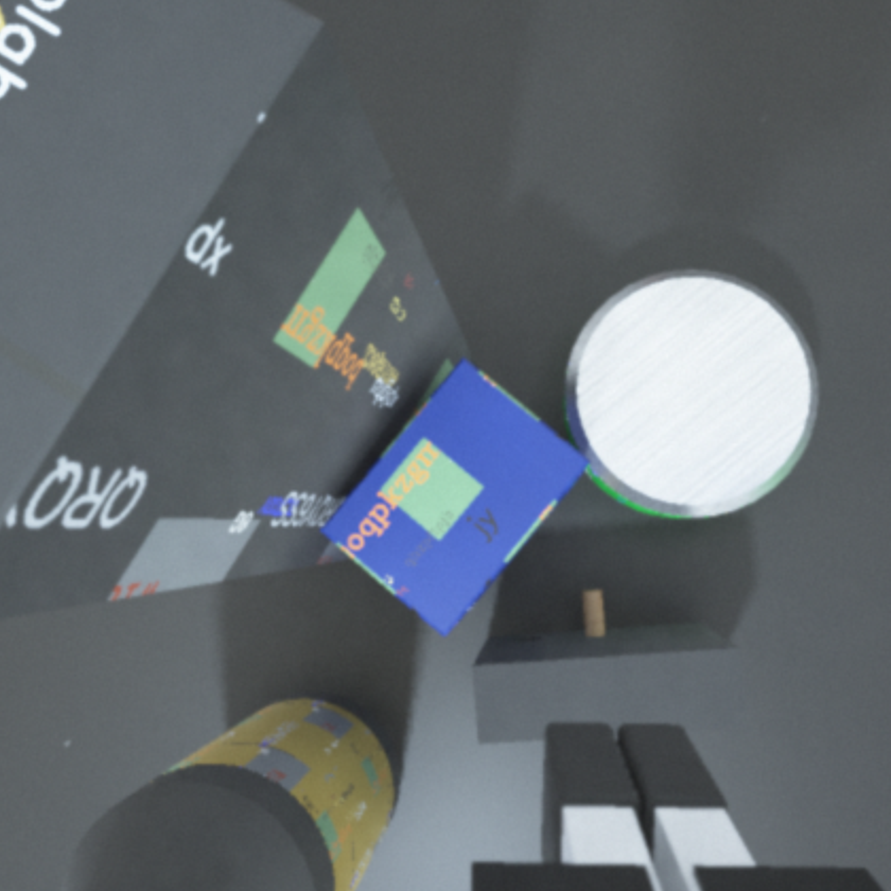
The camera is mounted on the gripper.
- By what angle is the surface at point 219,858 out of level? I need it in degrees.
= 58
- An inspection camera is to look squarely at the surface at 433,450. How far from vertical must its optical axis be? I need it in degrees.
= 0
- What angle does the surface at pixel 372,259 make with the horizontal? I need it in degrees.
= 90
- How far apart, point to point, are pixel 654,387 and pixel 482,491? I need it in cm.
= 9
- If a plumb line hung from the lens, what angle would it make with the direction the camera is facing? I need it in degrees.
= 9
